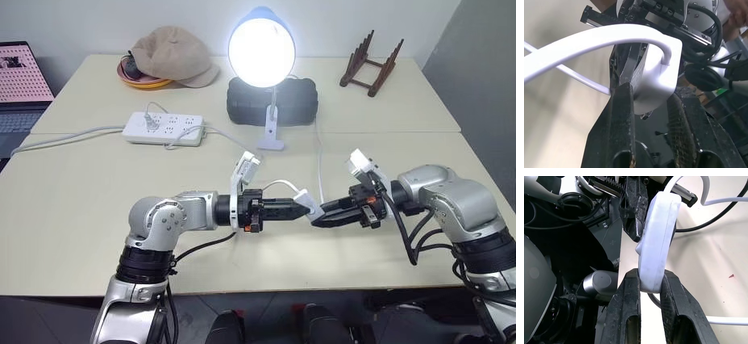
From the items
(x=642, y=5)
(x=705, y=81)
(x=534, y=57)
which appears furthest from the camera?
(x=705, y=81)

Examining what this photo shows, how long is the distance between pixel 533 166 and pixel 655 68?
14.5 centimetres

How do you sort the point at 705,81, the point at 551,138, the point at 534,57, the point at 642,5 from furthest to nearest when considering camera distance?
the point at 705,81
the point at 551,138
the point at 642,5
the point at 534,57

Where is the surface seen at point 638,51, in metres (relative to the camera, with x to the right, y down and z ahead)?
(0.002, -0.025, 0.149)

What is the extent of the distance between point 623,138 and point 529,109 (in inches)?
6.46

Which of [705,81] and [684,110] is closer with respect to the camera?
[684,110]

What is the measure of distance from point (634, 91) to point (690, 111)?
2.8 cm

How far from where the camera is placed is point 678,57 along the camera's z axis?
8.2 cm

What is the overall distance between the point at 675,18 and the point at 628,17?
0.035 meters

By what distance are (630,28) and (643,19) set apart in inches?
3.45

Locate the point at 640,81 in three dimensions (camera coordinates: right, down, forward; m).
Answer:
(0.002, -0.001, 0.081)

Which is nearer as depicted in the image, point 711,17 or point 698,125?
point 698,125

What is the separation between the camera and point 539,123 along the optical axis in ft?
0.632

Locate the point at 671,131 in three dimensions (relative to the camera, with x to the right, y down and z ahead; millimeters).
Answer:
(14, 19, 81)

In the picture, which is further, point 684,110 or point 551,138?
point 551,138

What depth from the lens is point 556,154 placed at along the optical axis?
190 millimetres

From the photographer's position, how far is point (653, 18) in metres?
0.146

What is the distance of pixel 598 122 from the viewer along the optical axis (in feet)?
0.230

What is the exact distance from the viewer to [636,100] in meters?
0.091

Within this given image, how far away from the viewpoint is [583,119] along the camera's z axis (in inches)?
9.69

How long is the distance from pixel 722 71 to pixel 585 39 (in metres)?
0.273

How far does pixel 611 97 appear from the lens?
0.079 m

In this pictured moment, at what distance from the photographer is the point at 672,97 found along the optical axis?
0.083m
